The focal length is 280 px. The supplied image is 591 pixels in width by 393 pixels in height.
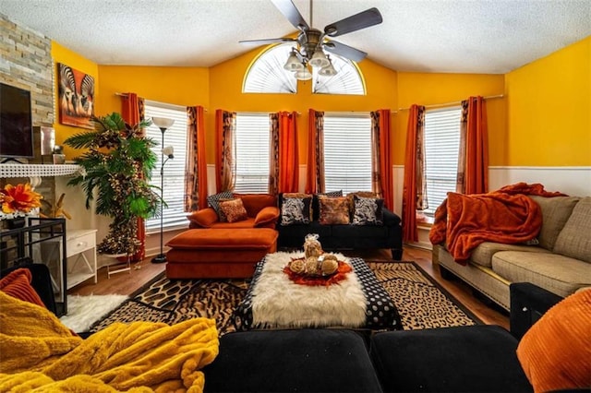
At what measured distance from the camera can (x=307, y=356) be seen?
114cm

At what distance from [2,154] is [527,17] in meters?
5.04

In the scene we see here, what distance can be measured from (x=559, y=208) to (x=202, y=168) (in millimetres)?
4346

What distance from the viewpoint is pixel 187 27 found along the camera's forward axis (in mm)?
3328

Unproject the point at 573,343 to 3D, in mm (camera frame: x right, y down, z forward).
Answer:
(797, 421, 790)

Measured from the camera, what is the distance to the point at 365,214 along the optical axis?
3.79 m

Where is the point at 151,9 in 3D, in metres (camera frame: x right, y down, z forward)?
(-1.52, -1.98, 2.92)

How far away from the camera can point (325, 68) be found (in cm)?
247

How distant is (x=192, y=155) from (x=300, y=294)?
321 cm

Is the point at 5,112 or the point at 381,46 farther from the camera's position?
the point at 381,46

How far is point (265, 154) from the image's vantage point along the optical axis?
4.57 metres

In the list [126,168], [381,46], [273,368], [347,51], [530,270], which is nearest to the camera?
[273,368]

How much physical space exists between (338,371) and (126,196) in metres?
3.12

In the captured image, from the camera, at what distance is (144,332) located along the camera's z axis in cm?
104

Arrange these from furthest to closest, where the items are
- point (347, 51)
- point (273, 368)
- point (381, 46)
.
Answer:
point (381, 46), point (347, 51), point (273, 368)

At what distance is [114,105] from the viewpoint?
3865mm

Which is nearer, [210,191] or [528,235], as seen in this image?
[528,235]

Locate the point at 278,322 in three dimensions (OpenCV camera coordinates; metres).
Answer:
(-0.10, 0.76, 1.66)

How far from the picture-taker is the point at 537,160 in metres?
3.47

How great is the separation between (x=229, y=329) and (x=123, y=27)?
3413 mm

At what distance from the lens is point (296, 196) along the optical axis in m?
4.10

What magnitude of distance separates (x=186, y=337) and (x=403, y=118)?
4467 millimetres

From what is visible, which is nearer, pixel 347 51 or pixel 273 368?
pixel 273 368
